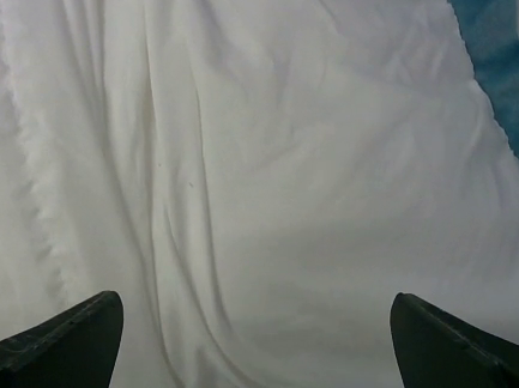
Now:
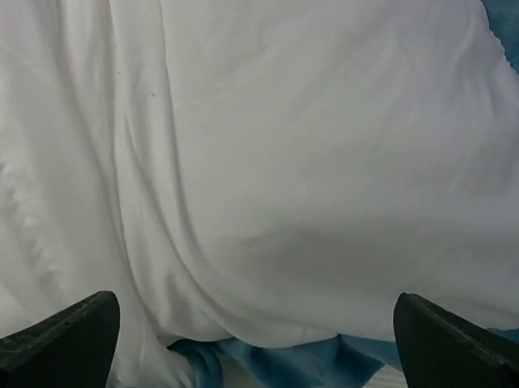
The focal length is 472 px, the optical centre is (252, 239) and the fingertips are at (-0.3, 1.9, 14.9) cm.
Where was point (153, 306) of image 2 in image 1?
[182, 374]
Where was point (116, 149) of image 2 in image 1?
[154, 231]
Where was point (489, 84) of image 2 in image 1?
[495, 173]
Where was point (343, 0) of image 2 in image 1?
[366, 104]
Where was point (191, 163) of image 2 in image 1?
[227, 253]
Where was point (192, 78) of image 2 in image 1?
[228, 174]
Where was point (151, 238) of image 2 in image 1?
[184, 315]
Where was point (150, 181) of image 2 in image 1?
[186, 265]
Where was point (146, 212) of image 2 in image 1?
[182, 293]
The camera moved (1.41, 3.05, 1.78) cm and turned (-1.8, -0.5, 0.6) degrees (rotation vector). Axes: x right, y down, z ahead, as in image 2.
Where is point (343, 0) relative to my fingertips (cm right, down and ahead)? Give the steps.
Same point in image 1: (366, 104)
Lens distortion: small
With the camera's turn undone = (366, 104) rotated by (1.8, 0.5, -0.6) degrees = (370, 86)
Parallax in y = 86 − 0 = 86 px
Pixels from centre = 86 − 239 = -153 px
Depth = (focal length × move down − pixels from centre × move ahead) / parallax = (472 × 3.05 − (-153) × 1.78) / 86 = (1439.6 − (-272.34)) / 86 = 1711.94 / 86 = 19.9 cm
Right of the camera = (x − centre x) × depth / focal length = (343 − 252) × 19.9 / 472 = 3.8 cm
Down from the camera = (y − centre y) × depth / focal length = (0 − 239) × 19.9 / 472 = -10.1 cm
Offset = (right, down, depth) − fingertips = (3.8, -10.1, 19.9) − (-0.3, 1.9, 14.9) = (4.1, -12.0, 5.0) cm
Would closing now pinch that exact spot? no
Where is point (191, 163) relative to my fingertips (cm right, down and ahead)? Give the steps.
Same point in image 1: (227, 253)
Lens distortion: small
With the camera's turn undone = (227, 253) rotated by (1.8, 0.5, -0.6) degrees = (231, 238)
Parallax in y = 238 − 163 = 75 px
Pixels from centre = 238 − 239 = -1 px
Depth = (focal length × move down − pixels from centre × move ahead) / parallax = (472 × 3.05 − (-1) × 1.78) / 75 = (1439.6 − (-1.78)) / 75 = 1441.38 / 75 = 19.2 cm
Right of the camera = (x − centre x) × depth / focal length = (191 − 252) × 19.2 / 472 = -2.5 cm
Down from the camera = (y − centre y) × depth / focal length = (163 − 239) × 19.2 / 472 = -3.1 cm
Offset = (right, down, depth) − fingertips = (-2.5, -3.1, 19.2) − (-0.3, 1.9, 14.9) = (-2.2, -5.0, 4.3) cm
Would closing now pinch that exact spot? no
